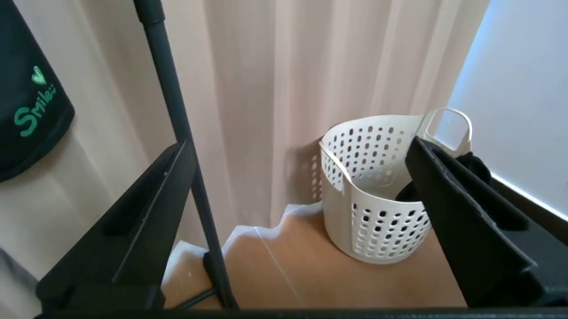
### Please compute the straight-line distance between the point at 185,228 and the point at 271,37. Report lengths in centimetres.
Straight line: 60.7 centimetres.

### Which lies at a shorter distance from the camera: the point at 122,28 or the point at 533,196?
The point at 122,28 is in front.

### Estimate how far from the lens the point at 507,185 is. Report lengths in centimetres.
It's roughly 103.0 centimetres from the lens.

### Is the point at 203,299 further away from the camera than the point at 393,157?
no

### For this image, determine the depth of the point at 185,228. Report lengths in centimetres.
Estimated at 88.5 centimetres.

